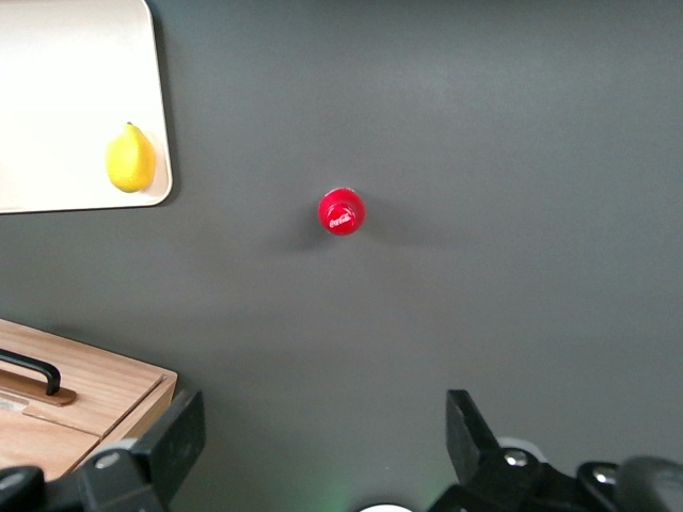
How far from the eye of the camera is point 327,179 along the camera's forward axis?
0.549 m

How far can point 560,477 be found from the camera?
0.095m

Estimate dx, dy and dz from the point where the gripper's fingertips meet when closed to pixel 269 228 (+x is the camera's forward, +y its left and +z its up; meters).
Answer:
(0.406, 0.095, 0.091)

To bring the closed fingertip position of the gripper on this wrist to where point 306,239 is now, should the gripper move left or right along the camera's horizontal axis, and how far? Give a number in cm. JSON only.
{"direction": "left", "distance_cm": 4.4}

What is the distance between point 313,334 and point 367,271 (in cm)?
12.1

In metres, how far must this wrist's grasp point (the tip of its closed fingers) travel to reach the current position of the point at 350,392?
0.478

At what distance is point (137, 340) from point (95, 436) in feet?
0.540

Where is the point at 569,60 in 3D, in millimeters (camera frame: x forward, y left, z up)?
(523, -286, 252)

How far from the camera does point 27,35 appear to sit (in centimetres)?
51.1

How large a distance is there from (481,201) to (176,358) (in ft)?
1.599

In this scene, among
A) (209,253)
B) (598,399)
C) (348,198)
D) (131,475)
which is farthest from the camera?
(598,399)

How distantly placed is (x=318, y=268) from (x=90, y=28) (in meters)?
0.418

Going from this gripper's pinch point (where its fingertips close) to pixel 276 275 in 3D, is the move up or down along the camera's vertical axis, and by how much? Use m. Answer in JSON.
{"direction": "up", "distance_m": 0.027}

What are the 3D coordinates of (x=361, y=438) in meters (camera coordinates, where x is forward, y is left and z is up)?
(0.625, -0.023, -0.278)

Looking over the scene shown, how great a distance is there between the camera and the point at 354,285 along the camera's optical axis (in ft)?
1.894

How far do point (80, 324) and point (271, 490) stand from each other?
0.381 metres

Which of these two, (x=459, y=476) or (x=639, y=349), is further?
(x=639, y=349)

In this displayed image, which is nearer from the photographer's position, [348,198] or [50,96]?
[348,198]

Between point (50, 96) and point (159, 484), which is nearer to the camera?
point (159, 484)

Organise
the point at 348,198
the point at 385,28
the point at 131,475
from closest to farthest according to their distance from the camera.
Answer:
1. the point at 131,475
2. the point at 348,198
3. the point at 385,28

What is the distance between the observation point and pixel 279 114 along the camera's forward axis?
53.3 cm

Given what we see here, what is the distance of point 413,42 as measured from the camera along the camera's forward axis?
1.696 feet

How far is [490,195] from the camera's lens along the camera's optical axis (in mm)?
555

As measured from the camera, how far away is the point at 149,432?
4.49 inches

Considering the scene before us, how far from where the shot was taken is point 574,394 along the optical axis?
0.614m

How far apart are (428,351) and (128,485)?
1.776ft

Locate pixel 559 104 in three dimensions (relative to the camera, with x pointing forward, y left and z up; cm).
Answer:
(53.3, -27.9, 20.0)
